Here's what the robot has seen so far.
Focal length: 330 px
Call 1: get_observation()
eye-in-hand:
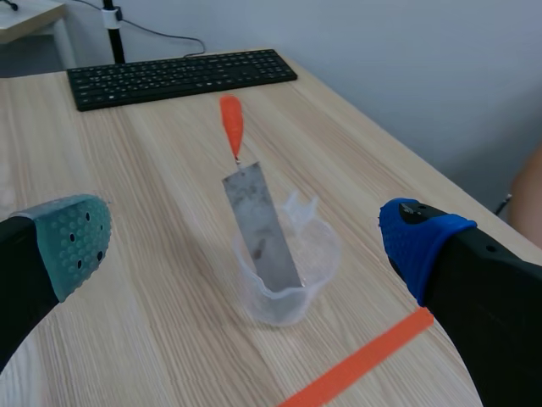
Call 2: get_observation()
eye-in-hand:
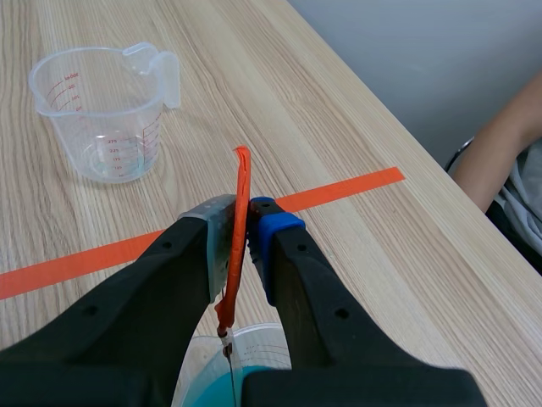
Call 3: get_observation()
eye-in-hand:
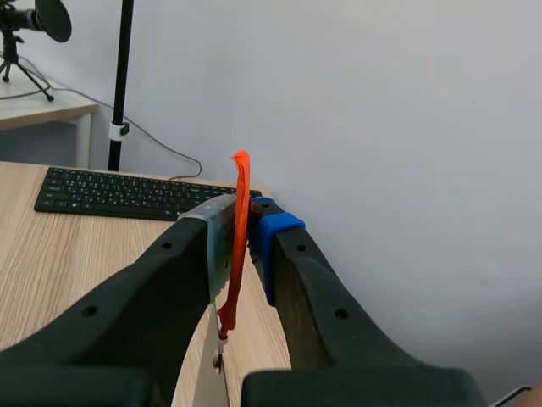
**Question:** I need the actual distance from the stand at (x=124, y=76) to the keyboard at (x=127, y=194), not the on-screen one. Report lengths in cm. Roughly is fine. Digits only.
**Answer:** 23

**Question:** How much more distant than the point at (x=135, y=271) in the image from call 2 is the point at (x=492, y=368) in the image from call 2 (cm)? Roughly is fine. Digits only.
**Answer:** 20

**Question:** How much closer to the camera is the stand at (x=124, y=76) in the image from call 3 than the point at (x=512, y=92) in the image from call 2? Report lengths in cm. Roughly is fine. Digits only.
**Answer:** 11

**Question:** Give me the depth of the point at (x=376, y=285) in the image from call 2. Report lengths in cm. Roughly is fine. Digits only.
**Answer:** 30

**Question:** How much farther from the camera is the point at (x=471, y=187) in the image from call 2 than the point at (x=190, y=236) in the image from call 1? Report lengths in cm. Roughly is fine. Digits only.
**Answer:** 20

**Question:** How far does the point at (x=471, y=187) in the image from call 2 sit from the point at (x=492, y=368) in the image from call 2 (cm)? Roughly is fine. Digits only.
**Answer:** 39

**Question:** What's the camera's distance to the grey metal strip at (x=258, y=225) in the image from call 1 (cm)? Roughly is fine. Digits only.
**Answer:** 30

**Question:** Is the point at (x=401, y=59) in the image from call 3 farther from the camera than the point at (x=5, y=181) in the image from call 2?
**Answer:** yes

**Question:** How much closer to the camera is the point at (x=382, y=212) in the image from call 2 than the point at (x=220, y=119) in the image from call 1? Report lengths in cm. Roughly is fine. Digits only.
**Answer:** 21

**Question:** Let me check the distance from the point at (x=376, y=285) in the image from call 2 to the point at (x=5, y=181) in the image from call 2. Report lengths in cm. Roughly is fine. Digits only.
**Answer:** 33

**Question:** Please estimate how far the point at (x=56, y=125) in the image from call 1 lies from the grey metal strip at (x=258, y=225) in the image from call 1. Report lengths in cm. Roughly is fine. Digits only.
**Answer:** 39

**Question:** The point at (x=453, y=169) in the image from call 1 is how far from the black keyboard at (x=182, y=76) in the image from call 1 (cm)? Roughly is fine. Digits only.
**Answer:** 75

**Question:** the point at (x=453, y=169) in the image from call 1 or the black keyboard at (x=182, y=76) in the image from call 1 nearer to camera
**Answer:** black keyboard at (x=182, y=76) in the image from call 1

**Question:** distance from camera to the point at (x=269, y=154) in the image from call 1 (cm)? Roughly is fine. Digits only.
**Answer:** 51

